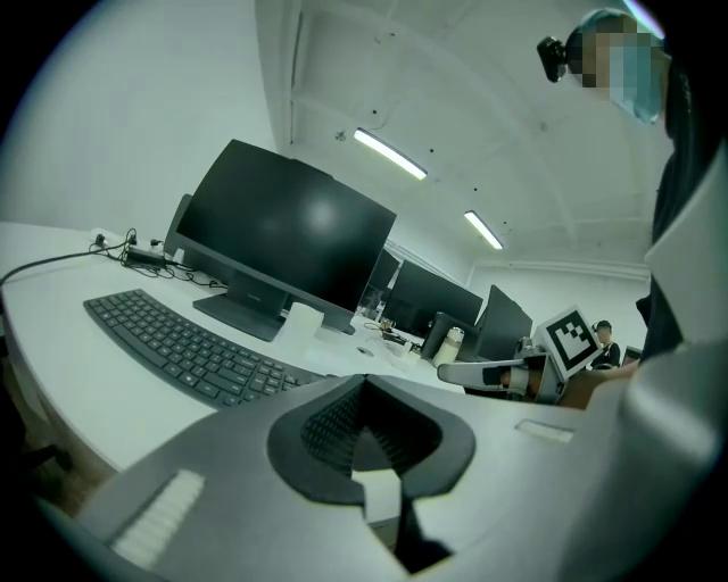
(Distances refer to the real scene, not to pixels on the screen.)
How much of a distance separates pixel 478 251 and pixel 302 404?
5348 millimetres

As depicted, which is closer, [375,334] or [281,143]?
[375,334]

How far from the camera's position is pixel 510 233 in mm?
3068

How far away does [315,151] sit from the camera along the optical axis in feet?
9.673

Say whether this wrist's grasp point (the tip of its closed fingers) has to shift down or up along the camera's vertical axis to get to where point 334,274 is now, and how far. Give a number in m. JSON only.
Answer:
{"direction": "up", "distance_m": 0.093}

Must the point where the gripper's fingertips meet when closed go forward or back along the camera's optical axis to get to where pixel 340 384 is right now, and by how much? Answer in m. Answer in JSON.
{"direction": "back", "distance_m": 0.020}

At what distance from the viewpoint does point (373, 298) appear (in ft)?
3.462

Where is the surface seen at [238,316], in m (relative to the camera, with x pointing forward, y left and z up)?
(0.365, 0.307, -0.065)

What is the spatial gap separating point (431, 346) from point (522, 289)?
387.2 cm

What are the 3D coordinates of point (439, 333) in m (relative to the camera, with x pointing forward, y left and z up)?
(0.793, -0.376, -0.215)

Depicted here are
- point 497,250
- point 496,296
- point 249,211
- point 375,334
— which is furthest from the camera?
point 497,250

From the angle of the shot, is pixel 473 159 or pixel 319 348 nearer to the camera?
pixel 319 348

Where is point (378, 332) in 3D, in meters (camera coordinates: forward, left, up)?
(0.983, -0.087, -0.248)

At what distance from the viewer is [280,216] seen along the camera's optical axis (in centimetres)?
38.0

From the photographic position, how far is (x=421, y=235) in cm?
369.8

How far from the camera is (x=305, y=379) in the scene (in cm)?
25.9

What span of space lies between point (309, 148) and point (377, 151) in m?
1.451

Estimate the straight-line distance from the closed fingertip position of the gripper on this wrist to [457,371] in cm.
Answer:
11.8

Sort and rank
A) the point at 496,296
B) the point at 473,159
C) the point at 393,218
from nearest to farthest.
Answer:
the point at 393,218 → the point at 496,296 → the point at 473,159

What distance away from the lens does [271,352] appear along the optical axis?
31.5 cm

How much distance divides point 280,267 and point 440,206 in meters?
3.976

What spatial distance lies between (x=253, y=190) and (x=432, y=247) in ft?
13.175

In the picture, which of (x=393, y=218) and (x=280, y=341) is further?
(x=393, y=218)

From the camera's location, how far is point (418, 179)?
2965 millimetres

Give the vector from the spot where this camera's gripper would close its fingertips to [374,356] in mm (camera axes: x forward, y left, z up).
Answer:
(471, -32, -181)

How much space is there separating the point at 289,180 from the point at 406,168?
2.515 metres

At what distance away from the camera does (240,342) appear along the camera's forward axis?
28.8 cm
